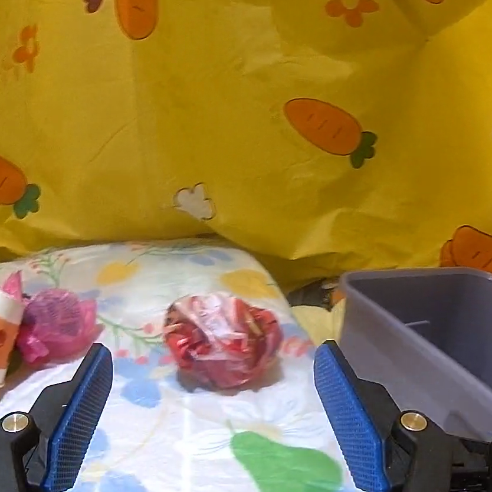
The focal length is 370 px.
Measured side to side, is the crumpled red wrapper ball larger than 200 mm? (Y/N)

N

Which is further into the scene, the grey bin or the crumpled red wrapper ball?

the grey bin

